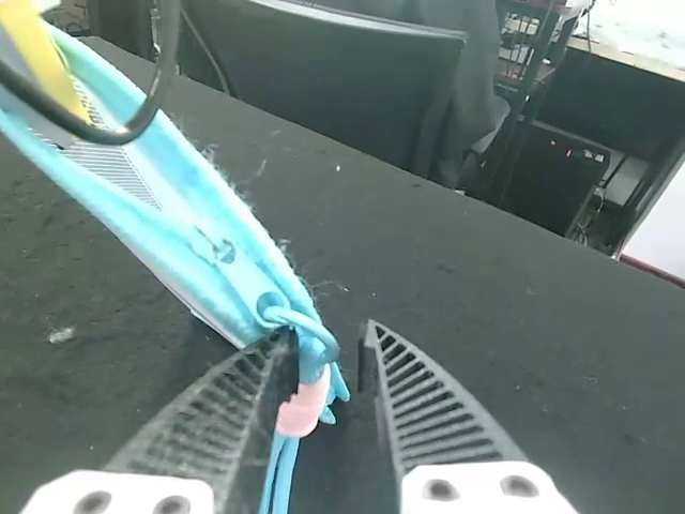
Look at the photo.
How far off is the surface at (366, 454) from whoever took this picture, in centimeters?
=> 26.1 cm.
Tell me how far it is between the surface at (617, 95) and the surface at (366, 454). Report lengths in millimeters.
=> 1435 mm.
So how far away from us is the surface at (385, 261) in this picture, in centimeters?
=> 37.6 cm.
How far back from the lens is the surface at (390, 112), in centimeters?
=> 66.9 cm.
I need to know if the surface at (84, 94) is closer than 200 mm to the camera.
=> Yes.
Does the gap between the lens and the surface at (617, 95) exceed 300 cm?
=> No.
